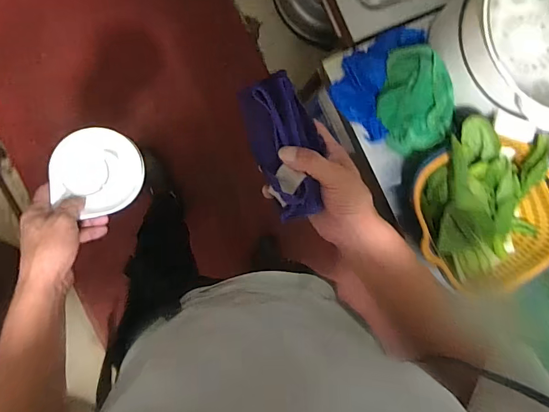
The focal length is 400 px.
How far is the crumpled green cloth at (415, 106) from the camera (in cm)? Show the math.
Opposite edges: (415, 44), (415, 151)
Real span: about 17.5 cm
Span in pixels = 151 - 44 = 107 px
Depth = focal length * real span / span in pixels = 400 * 17.5 / 107 = 65.4 cm
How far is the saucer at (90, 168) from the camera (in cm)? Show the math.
Opposite edges: (47, 173), (145, 173)
Real span: about 12.5 cm
Span in pixels = 145 - 47 = 98 px
Depth = focal length * real span / span in pixels = 400 * 12.5 / 98 = 51.0 cm
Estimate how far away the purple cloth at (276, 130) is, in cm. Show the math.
Opposite edges: (257, 81), (319, 211)
Real span: about 15.0 cm
Span in pixels = sqrt((319 - 257)^2 + (211 - 81)^2) = 144 px
Depth = focal length * real span / span in pixels = 400 * 15.0 / 144 = 41.7 cm
